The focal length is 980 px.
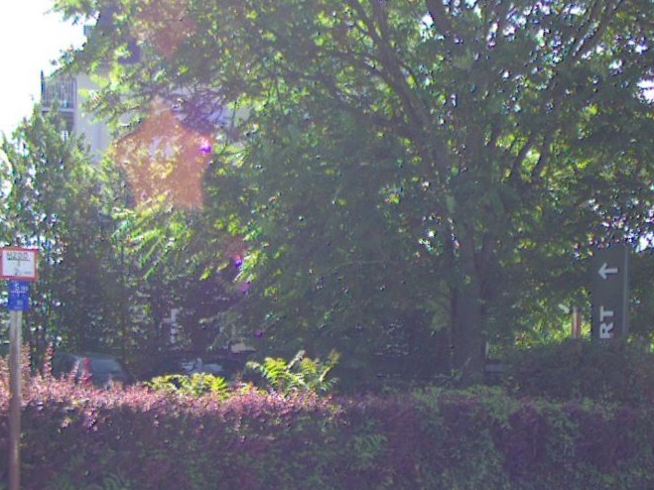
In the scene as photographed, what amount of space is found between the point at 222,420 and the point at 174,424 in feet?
1.42

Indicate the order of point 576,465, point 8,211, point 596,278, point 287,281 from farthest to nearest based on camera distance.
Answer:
point 8,211
point 287,281
point 596,278
point 576,465

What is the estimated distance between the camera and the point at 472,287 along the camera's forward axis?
16.1 meters

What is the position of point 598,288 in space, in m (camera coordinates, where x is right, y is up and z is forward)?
(3.44, -0.55, 12.69)

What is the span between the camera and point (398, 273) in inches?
650

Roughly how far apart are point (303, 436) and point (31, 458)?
7.24 feet

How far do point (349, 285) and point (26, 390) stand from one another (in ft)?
25.6

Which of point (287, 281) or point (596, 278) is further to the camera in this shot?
point (287, 281)

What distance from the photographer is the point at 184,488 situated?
7.21 m

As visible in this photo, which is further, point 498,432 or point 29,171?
point 29,171

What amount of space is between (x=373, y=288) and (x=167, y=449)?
893cm

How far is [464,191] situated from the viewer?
40.4 feet

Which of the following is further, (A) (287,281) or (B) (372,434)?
(A) (287,281)

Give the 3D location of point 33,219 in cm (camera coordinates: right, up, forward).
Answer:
(-811, 66, 2684)

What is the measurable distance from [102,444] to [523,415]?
13.6 feet

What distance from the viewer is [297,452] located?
25.4ft

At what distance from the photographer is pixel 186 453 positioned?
7.15 m

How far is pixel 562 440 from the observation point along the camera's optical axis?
368 inches

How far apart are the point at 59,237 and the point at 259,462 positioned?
22326 millimetres

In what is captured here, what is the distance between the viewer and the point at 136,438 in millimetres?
6975

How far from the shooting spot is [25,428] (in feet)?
21.5

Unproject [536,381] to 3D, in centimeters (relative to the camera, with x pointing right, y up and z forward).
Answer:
(238, -151, 1118)

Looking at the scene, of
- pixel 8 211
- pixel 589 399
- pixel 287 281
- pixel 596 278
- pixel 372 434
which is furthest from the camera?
pixel 8 211
